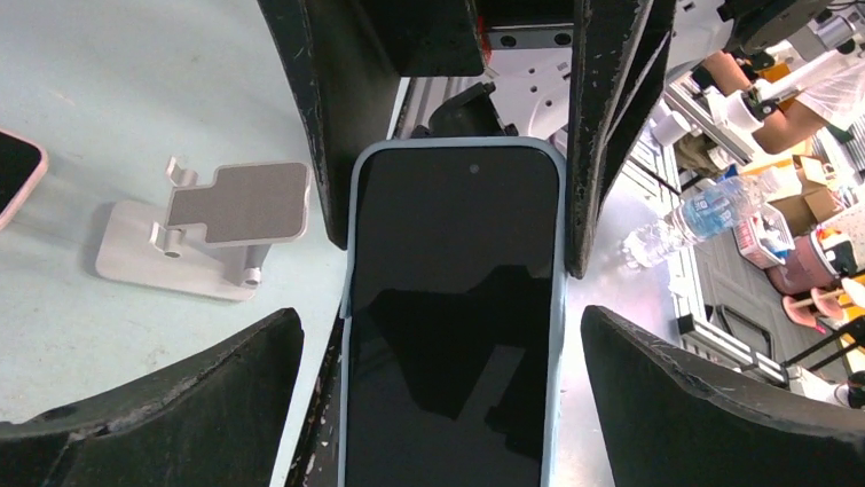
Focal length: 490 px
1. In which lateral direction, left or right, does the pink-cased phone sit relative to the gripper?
left
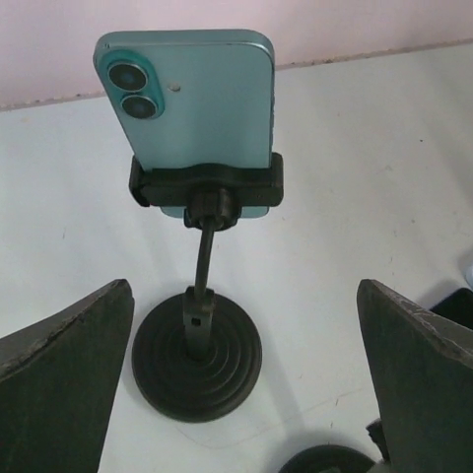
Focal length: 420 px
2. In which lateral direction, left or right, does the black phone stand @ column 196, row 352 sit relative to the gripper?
left
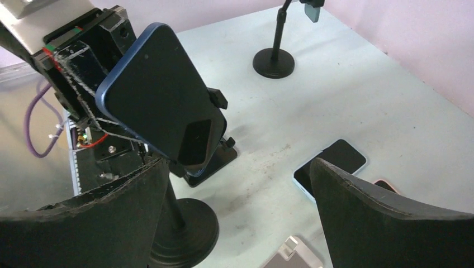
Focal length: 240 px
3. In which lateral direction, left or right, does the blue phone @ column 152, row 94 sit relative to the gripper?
left
